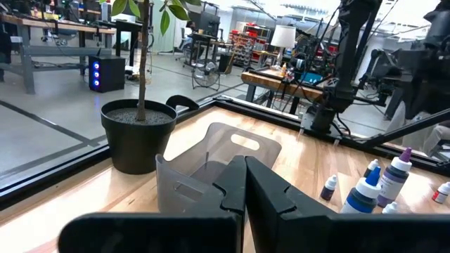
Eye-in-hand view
If this photo were cropped to just its left half, would most of the blue-capped bottle seen at 360,204 survive the crop? Return JSON. -> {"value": "no"}
For the blue-capped bottle seen at 360,204 to come late in a sideways sweep across the picture, which side should the sweep start on, left or right? Return JSON. -> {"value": "left"}
Moving the black round plastic plant pot seen at 136,140 the least distance sideways to touch a side border, which border, left or right, would it touch? Return JSON. -> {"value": "left"}
Should a person facing the camera turn right to look at the black round plastic plant pot seen at 136,140? Return JSON. -> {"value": "yes"}
